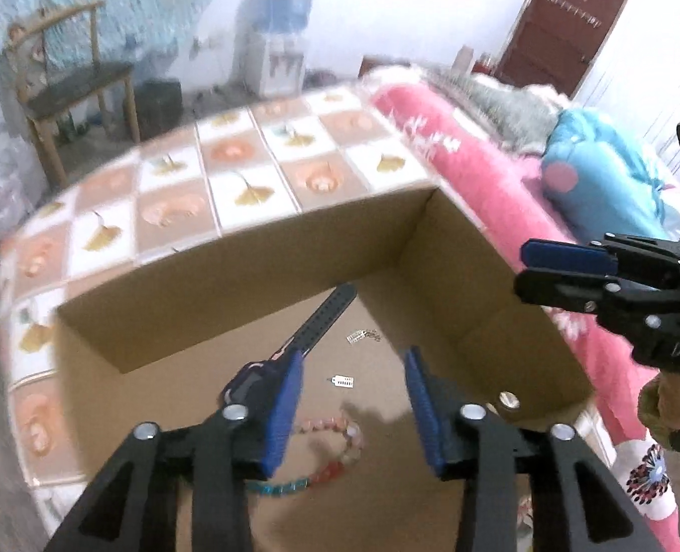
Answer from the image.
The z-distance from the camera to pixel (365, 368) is 253 mm.
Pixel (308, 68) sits 1499 mm from the camera.
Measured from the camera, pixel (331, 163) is 398 mm away.
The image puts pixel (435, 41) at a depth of 1653 mm.
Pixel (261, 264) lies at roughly 203 mm from the camera.
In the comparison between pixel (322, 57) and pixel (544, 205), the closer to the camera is pixel (544, 205).
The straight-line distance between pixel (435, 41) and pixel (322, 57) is 897 mm.
